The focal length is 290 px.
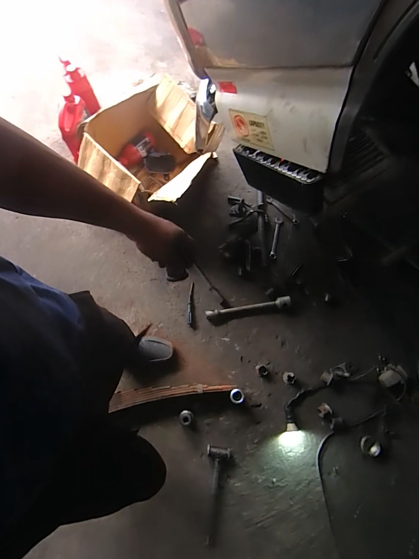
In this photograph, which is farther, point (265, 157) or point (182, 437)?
point (182, 437)

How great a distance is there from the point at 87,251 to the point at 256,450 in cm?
122.6

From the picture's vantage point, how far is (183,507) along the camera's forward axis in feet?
4.029

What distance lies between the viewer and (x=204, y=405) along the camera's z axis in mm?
1308

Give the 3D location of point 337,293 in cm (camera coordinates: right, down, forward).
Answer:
(63.7, 7.0, 147.1)

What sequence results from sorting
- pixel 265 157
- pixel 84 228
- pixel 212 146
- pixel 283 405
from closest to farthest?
1. pixel 265 157
2. pixel 212 146
3. pixel 283 405
4. pixel 84 228

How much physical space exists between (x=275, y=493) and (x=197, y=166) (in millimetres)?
1374

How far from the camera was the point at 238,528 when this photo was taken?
1.217m

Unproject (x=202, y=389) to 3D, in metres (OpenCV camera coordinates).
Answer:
(-0.030, 0.475, 1.271)

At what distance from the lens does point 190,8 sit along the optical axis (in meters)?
0.992

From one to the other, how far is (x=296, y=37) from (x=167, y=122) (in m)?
0.651

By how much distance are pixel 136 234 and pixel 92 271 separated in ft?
3.536

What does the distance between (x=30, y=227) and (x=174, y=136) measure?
0.856 metres

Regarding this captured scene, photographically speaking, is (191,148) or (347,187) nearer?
(191,148)

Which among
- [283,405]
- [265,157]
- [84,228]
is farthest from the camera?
[84,228]

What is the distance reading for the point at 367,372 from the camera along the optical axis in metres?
1.343

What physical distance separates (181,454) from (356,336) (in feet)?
3.273

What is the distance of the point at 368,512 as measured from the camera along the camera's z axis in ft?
4.005

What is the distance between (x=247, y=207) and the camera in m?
1.530

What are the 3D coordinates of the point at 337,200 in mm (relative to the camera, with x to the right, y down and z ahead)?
(674, -418, 1557)

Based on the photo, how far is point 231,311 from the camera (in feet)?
4.594

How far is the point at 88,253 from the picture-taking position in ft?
4.876
